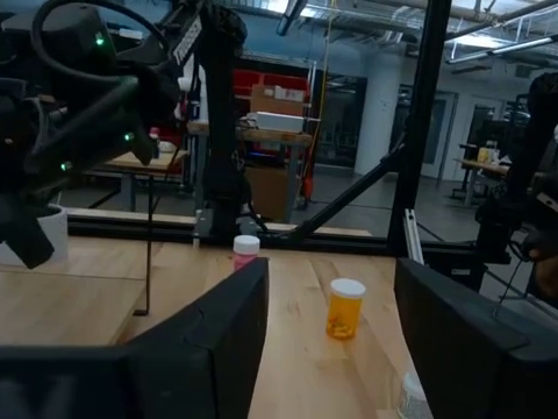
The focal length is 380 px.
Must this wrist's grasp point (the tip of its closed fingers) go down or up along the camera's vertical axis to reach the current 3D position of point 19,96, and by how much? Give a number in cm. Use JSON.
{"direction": "up", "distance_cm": 10.6}

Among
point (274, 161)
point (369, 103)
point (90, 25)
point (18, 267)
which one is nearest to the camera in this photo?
point (90, 25)

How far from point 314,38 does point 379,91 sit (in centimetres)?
108.5

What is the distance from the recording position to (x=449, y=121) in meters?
4.680

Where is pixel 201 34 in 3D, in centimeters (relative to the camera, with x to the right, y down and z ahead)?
(-9.9, -22.7, 49.6)

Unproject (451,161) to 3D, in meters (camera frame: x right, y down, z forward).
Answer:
(2.246, -0.628, 4.738)

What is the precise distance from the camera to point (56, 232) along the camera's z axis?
0.626 metres

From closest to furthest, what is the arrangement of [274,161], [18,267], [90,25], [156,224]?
[90,25]
[18,267]
[156,224]
[274,161]

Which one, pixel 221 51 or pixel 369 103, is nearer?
pixel 221 51

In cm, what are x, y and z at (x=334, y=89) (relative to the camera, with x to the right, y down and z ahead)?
(71.5, -154.4, 479.9)

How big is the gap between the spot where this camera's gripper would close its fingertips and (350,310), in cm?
37.9

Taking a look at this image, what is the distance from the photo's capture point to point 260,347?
94mm

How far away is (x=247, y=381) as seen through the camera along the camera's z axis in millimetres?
80

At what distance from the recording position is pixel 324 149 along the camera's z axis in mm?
4911

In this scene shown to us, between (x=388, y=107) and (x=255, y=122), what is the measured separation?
2829 millimetres

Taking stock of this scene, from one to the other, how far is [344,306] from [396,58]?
498.1 centimetres

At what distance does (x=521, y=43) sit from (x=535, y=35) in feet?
0.591

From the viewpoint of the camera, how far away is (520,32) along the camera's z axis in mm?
4404

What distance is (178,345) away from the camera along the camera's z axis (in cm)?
6.0

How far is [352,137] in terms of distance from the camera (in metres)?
4.886

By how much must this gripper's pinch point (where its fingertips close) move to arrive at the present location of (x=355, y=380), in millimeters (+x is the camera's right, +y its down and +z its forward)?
(65, 165, 292)

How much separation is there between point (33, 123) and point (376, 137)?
4.942 m

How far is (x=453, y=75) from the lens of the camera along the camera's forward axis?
4.602m

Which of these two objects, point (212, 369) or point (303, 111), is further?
point (303, 111)

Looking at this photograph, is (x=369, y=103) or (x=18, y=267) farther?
(x=369, y=103)

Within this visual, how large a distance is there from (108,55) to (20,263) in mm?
436

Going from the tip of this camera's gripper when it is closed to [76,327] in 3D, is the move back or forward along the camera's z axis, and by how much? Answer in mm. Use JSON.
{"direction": "forward", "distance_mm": 267}
